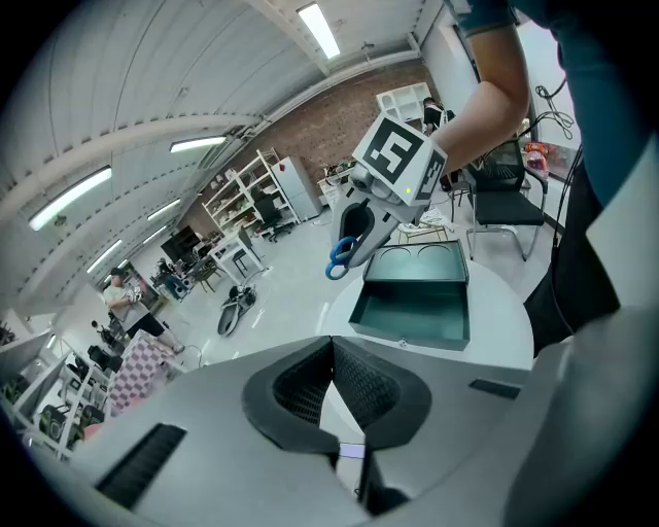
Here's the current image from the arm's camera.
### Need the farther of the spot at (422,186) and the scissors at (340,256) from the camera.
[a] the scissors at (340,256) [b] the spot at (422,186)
a

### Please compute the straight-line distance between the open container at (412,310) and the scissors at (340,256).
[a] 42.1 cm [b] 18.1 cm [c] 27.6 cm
a

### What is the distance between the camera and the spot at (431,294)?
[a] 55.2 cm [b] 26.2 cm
a

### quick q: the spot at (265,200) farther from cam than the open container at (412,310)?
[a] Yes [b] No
a

